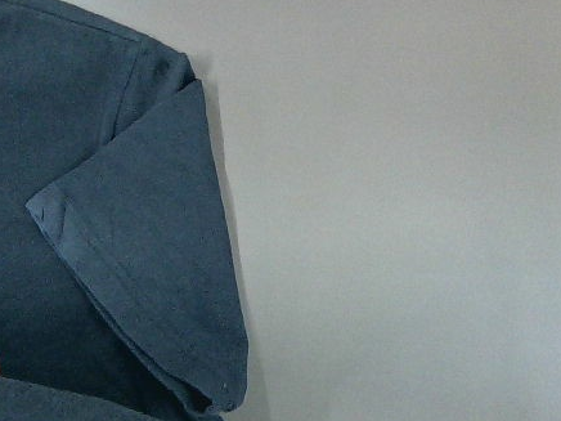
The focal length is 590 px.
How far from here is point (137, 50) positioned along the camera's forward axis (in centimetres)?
41.5

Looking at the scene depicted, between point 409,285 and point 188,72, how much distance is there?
210 millimetres

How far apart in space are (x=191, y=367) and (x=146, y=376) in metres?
0.030

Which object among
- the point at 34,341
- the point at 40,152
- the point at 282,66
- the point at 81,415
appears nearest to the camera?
the point at 81,415

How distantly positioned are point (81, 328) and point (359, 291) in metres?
0.182

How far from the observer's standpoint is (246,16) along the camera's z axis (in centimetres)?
43.4

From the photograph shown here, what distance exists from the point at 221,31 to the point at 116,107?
93 millimetres

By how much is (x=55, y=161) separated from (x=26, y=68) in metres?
0.069

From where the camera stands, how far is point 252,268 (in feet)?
1.294

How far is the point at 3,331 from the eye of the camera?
0.361 metres

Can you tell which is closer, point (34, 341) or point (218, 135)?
point (34, 341)

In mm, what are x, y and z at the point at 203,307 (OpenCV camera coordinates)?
(-50, 63, 381)

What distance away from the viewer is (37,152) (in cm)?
38.7

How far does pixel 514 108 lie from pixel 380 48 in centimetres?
10.2

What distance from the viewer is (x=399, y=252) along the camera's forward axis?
15.81 inches

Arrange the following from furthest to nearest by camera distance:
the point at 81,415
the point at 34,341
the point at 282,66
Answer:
the point at 282,66
the point at 34,341
the point at 81,415

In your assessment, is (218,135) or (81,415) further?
(218,135)

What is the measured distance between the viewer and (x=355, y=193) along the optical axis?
40.9 cm

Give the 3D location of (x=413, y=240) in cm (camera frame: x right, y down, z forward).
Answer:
(8.9, 2.0, 40.4)

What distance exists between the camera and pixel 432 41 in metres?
0.437

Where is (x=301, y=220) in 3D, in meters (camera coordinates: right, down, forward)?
(0.014, 0.007, 0.403)

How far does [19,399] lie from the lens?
22.5 cm

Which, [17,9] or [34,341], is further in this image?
[17,9]
